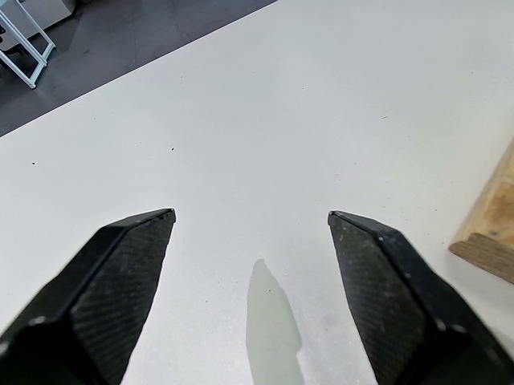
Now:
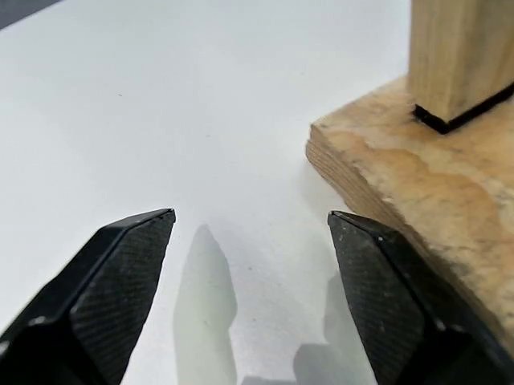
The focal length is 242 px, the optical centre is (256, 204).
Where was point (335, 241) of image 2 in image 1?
on the gripper
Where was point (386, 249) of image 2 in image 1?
on the gripper
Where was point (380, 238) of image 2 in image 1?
on the gripper
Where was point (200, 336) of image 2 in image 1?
hidden
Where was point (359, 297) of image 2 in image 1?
on the gripper
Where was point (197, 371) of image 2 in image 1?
hidden
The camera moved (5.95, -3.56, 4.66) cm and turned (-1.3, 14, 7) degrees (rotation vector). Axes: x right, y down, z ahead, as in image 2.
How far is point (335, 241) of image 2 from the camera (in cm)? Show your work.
Same point in image 1: it moves with the camera, so can't triangulate
Estimated depth: about 9.0 cm
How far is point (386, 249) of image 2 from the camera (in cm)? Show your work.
Same point in image 1: it moves with the camera, so can't triangulate
Estimated depth: about 6.2 cm
